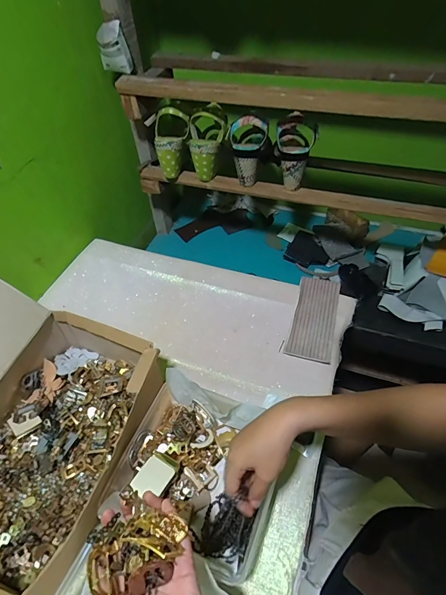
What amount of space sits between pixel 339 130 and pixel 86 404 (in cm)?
81.8

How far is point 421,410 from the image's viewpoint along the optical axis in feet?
1.128

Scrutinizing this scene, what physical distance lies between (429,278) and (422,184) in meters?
0.218

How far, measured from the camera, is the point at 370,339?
0.783 meters

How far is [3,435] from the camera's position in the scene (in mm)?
514

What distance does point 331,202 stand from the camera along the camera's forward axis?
2.296 ft

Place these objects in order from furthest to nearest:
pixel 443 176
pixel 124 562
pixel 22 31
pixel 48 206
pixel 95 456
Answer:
pixel 443 176 > pixel 48 206 > pixel 22 31 > pixel 95 456 > pixel 124 562

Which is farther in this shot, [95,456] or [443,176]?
[443,176]

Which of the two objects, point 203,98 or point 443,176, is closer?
point 203,98

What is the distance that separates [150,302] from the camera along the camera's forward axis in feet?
2.274

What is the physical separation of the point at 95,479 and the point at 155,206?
719 mm

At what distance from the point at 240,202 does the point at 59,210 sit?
0.565 meters

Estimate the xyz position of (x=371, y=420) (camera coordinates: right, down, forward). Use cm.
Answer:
(15.4, 12.7, 35.0)

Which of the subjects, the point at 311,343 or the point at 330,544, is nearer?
the point at 330,544

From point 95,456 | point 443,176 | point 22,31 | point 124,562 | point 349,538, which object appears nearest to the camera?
point 124,562

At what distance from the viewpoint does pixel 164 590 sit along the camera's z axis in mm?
293

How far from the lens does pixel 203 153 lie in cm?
71.4

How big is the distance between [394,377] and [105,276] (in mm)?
918

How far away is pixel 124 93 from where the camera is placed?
2.256 ft

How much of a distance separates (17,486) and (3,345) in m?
0.196

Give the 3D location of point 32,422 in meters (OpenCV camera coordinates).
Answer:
(-0.289, 0.189, 0.513)

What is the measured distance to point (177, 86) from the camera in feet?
2.119

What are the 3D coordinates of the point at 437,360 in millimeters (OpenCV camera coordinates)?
(474, 140, 750)
